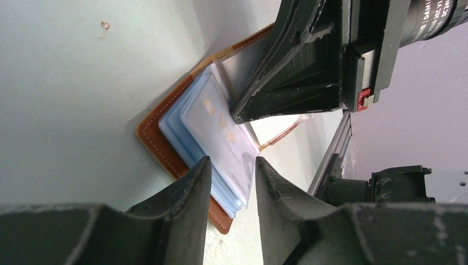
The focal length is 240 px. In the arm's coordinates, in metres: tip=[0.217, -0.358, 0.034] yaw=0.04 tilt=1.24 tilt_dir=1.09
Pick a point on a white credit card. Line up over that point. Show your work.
White credit card: at (223, 141)
Where the gripper would land: (198, 161)
Offset right in the image ≈ 0.012 m
Offset up in the image ≈ 0.014 m
Image right, in the arm's axes = (cos(yaw), sin(yaw)) = (cos(0.04), sin(0.04)) = (0.999, 0.040)
Image up, in the arm's axes = (-sin(yaw), cos(yaw)) = (-0.040, 0.999)
Move = offset right · image right + offset up · image up = 0.012 · (0.999, 0.040) + 0.014 · (-0.040, 0.999) = (0.011, 0.014) m
Target = tip + move = (0.217, -0.358) + (0.011, 0.014) = (0.228, -0.344) m
Distance to move = √(0.011² + 0.014²) = 0.018 m
Lined up already (within 0.02 m)? 0.018 < 0.02, so yes
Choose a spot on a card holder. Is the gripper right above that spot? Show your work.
Card holder: at (150, 134)
Where the gripper would land: (198, 161)
Offset right in the image ≈ -0.044 m
Offset up in the image ≈ 0.015 m
Image right, in the arm's axes = (cos(yaw), sin(yaw)) = (cos(0.04), sin(0.04)) = (0.999, 0.040)
Image up, in the arm's axes = (-sin(yaw), cos(yaw)) = (-0.040, 0.999)
Move = offset right · image right + offset up · image up = -0.044 · (0.999, 0.040) + 0.015 · (-0.040, 0.999) = (-0.045, 0.013) m
Target = tip + move = (0.217, -0.358) + (-0.045, 0.013) = (0.172, -0.345) m
Distance to move = √((-0.045)² + 0.013²) = 0.047 m
Lined up (within 0.02 m)? 0.047 ≥ 0.02, so no
